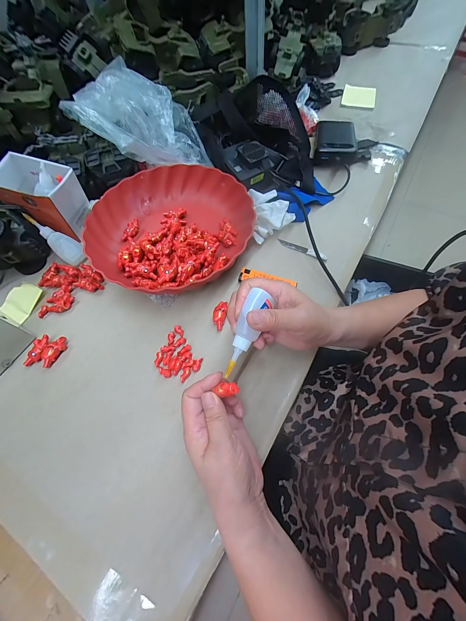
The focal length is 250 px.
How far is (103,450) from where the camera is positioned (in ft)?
0.89

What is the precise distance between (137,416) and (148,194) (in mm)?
363

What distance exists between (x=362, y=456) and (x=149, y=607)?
22.5cm

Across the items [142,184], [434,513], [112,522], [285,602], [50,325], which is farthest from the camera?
[142,184]

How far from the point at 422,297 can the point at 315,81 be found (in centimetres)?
64.9

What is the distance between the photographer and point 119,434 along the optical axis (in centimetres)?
28.0

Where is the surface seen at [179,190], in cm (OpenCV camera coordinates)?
(-9.5, -21.5, 44.9)

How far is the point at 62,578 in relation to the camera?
0.23 metres

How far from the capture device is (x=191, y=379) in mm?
305

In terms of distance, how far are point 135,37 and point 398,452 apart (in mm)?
840

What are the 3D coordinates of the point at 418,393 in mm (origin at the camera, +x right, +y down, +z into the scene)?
(137, 61, 185)

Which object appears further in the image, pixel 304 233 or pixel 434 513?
pixel 304 233

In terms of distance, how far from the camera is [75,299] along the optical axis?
0.37 meters

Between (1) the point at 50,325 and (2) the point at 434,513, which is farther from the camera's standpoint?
(1) the point at 50,325

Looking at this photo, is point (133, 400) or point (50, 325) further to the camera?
point (50, 325)

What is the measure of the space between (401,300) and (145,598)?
0.41 m

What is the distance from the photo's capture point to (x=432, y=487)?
0.15m

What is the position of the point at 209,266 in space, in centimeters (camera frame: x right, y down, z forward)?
(-3.4, -6.4, 36.2)

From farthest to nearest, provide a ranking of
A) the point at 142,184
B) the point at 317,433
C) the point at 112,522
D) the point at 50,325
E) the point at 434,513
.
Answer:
the point at 142,184, the point at 50,325, the point at 317,433, the point at 112,522, the point at 434,513

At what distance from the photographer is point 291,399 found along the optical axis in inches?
11.67

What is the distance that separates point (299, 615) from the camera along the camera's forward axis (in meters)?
0.19

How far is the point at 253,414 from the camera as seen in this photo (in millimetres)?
284

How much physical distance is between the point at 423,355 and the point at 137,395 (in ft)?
0.96
